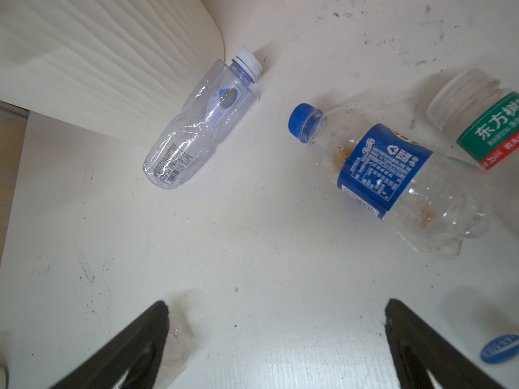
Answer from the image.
1. Fingertips to the blue-capped bottle @ 420,188, what's the distance?
11.3 cm
2. The gripper should point straight at the Pocari Sweat bottle @ 221,99. How far must it move in each in-plane direction?
left 6.2 cm, up 6.4 cm
3. What is the depth gap between the gripper fingertips and the Pocari Sweat bottle @ 221,99, along the approach direction only?
19.7 cm
